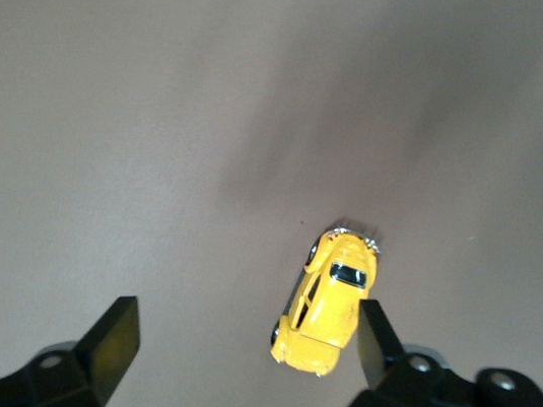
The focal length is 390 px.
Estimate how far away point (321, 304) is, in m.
0.26
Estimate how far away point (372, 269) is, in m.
0.26
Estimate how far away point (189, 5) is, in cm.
25.5
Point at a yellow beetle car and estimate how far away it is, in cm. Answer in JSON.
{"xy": [317, 326], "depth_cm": 26.0}
